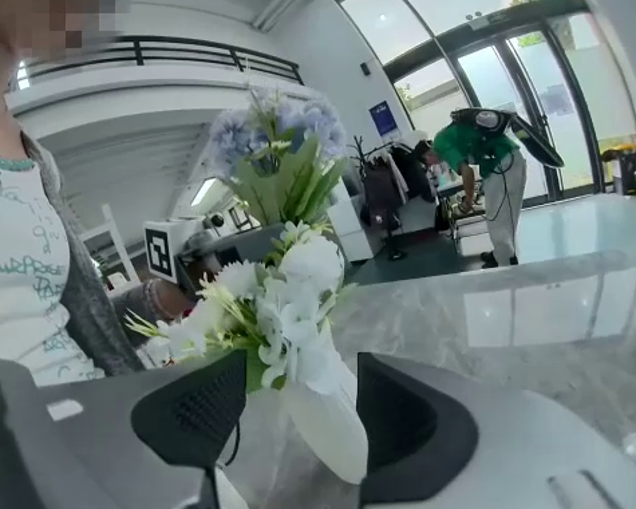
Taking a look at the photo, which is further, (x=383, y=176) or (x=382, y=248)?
(x=382, y=248)

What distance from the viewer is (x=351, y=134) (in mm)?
2987

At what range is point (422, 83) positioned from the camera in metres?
2.297

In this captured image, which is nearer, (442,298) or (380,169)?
(442,298)

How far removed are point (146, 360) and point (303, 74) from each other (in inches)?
176.13

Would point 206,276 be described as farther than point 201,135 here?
No

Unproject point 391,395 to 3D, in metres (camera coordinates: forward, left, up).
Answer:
(0.089, -0.038, -0.072)

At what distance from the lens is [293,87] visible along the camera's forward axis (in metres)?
2.304

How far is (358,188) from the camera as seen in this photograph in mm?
3228

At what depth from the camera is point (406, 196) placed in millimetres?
2608

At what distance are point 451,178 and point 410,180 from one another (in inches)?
22.79

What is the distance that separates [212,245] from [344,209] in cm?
300.9

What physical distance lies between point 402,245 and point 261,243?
3199 mm

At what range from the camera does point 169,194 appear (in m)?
3.338

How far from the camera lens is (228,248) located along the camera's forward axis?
0.180 meters

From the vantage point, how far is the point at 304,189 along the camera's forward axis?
0.163 metres

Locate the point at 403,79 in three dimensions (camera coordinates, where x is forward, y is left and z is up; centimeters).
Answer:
(239.2, -133.4, 262.4)

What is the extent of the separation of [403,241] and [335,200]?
1.298 m

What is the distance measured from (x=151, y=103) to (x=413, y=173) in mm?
2972

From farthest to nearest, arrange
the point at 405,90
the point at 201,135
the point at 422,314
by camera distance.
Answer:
the point at 405,90, the point at 201,135, the point at 422,314

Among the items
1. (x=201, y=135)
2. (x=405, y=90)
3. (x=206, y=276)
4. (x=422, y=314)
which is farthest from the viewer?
(x=405, y=90)

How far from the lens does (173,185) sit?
3.081 meters

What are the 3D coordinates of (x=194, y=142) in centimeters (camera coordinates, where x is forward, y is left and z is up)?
(228.6, 166.8, 154.8)
